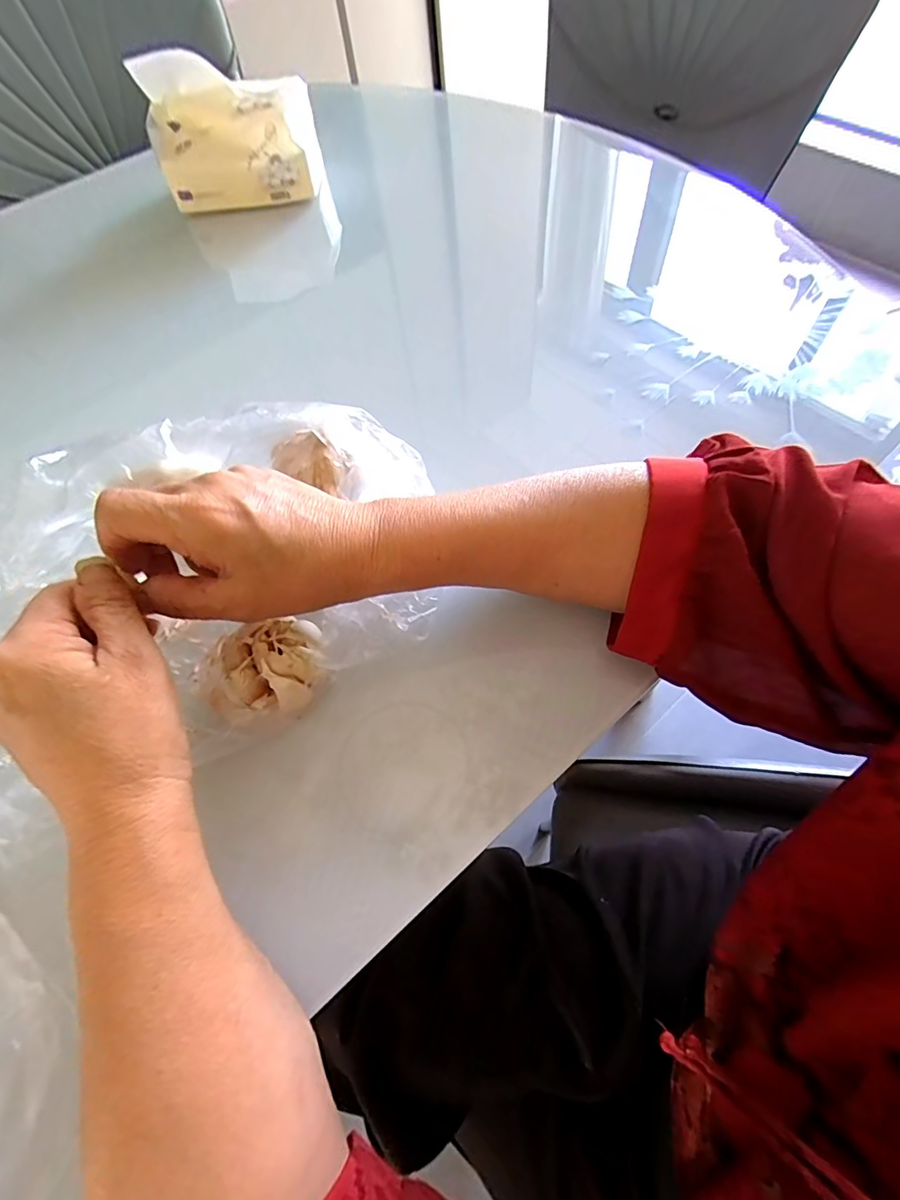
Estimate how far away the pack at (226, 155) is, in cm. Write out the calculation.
Edge pixels: (152, 146), (319, 147)
True size ≈ 16.5 cm
Apparent size = √((319 - 152)² + (147 - 146)²) = 167 px
Focal length ≈ 490 px
Distance from the camera = focal length × true size / apparent size = 490 × 16.5 / 167 = 48.4 cm
